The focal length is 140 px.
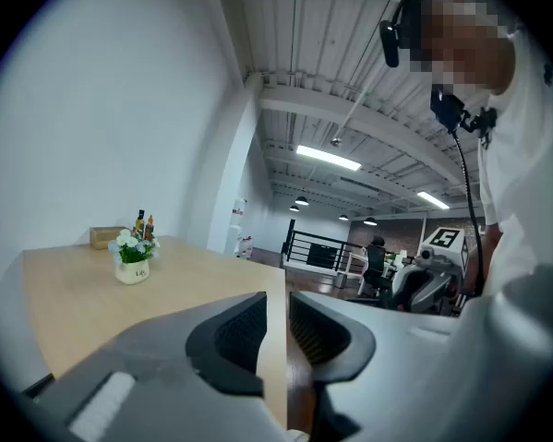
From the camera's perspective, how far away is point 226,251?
6.319 ft

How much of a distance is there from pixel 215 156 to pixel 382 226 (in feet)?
17.39

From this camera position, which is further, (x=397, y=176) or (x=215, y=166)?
(x=397, y=176)

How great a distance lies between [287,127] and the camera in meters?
2.36

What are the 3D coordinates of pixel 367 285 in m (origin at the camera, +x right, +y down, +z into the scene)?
(1.723, 1.215, 2.228)

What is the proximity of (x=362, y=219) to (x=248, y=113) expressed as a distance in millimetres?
4140

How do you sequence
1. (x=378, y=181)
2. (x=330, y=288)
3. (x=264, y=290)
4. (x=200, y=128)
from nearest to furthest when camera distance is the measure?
1. (x=264, y=290)
2. (x=200, y=128)
3. (x=330, y=288)
4. (x=378, y=181)

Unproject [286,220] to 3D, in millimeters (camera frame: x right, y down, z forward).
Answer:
(303, -26, 4115)

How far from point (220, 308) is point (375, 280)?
8.114 ft

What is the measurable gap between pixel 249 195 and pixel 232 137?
1901 mm

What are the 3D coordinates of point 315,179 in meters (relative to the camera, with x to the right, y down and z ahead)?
(1.131, -1.208, 3.890)

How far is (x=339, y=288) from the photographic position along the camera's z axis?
241.1 centimetres

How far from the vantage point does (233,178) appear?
1475 mm

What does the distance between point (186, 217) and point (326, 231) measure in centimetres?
374.9

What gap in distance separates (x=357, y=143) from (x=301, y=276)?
282.2 centimetres

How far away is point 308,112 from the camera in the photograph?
1.51m

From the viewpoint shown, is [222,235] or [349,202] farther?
[349,202]

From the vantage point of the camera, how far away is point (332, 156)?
2007 millimetres

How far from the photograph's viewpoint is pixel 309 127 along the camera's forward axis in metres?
2.21

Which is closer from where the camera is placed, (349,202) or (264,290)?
(264,290)

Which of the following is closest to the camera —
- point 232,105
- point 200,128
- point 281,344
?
point 281,344

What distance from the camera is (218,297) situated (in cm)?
43.2

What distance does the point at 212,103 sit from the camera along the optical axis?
1022mm
